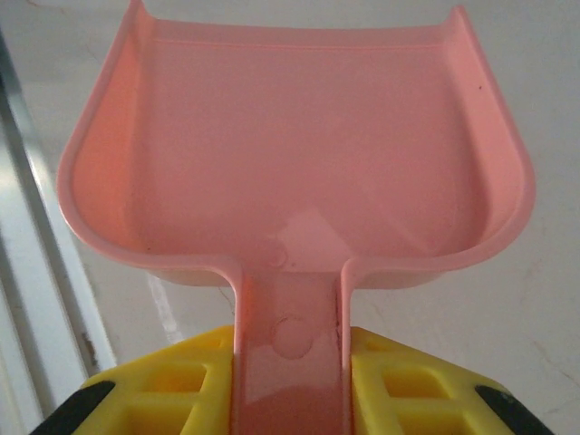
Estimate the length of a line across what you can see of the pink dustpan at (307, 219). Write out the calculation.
True span ≈ 11.7 cm
Endpoints: (64, 213), (524, 225)
Span in the image = √((524 − 64)² + (225 − 213)²) = 460 px
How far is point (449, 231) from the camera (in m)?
0.124
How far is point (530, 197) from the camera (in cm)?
9.3
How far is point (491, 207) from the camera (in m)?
0.114
